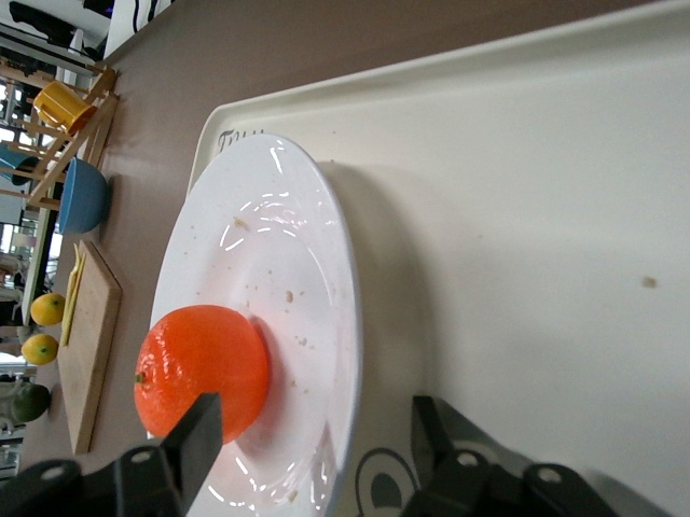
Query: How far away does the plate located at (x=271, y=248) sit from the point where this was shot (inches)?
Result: 8.9
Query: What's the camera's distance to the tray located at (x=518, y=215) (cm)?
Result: 13.0
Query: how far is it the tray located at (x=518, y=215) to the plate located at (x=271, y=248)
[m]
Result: 0.135
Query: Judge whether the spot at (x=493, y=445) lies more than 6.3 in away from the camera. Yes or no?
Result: no
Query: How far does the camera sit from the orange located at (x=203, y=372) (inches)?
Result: 7.4
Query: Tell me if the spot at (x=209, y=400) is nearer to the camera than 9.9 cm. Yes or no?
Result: no
